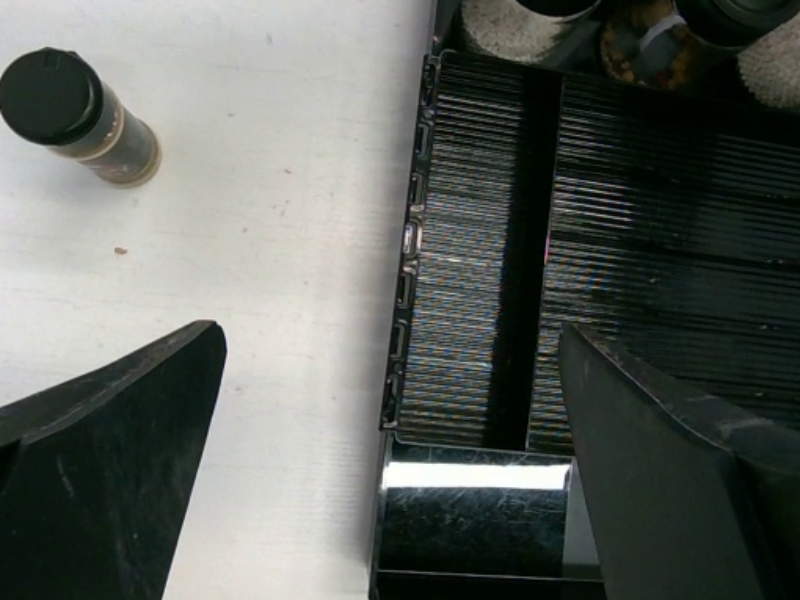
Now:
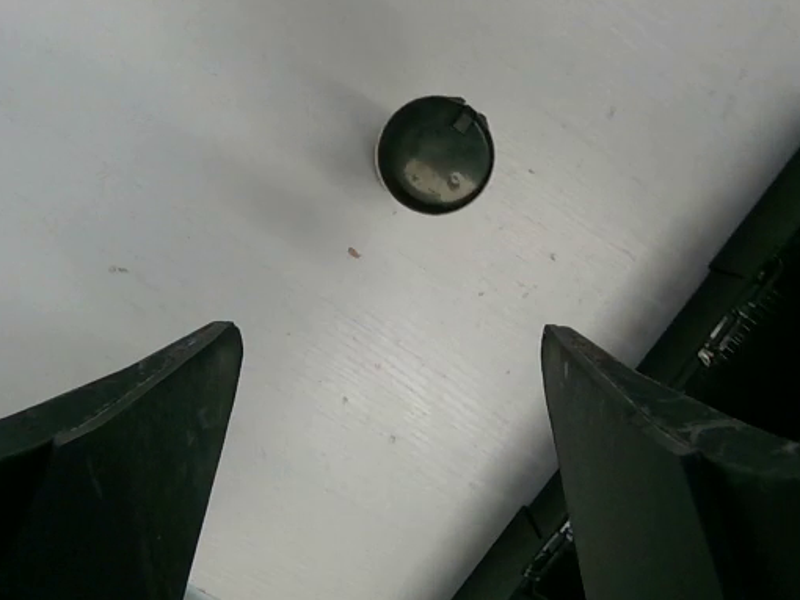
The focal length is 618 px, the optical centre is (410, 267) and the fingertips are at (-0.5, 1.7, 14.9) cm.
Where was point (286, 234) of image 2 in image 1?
[54, 264]
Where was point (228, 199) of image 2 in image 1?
out of view
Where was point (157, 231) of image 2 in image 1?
out of view
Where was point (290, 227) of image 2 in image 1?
[55, 257]
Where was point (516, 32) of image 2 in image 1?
[159, 19]
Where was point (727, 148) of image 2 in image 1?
[378, 19]
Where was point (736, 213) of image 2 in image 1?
[417, 61]
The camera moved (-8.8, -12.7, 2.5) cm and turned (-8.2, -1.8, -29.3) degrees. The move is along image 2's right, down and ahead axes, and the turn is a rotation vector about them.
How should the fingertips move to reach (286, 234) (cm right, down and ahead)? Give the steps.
Match in image 1: (54, 264)
Lens distortion: small
With the camera's turn undone = (54, 264) rotated by (8.2, 1.8, 29.3) degrees = (138, 7)
Disparity in y = 7 - 234 = -227 px
Pixels from centre = 7 - 267 = -260 px
Depth = (focal length * move down - pixels from centre * move ahead) / disparity = (618 * (-12.7) - (-260) * 2.5) / (-227) = (-7848.6 - (-650)) / (-227) = -7198.6 / (-227) = 31.7 cm
Right of the camera = (x - centre x) * depth / focal length = (286 - 410) * 31.7 / 618 = -6.4 cm
Down from the camera = (y - centre y) * depth / focal length = (234 - 267) * 31.7 / 618 = -1.7 cm
Offset = (right, down, depth) - fingertips = (-6.4, -1.7, 31.7) - (-0.5, 1.7, 14.9) = (-5.9, -3.4, 16.8) cm
Between the fingers? no
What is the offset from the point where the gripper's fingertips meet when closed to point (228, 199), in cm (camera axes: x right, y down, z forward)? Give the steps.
Match in image 1: out of view, so can't triangulate
Estimated depth ≈ 30.9 cm
Right of the camera = (x - centre x) * depth / focal length = (228 - 410) * 30.9 / 618 = -9.1 cm
Down from the camera = (y - centre y) * depth / focal length = (199 - 267) * 30.9 / 618 = -3.4 cm
Offset = (right, down, depth) - fingertips = (-9.1, -3.4, 30.9) - (-0.5, 1.7, 14.9) = (-8.6, -5.1, 16.0) cm
Between the fingers? no
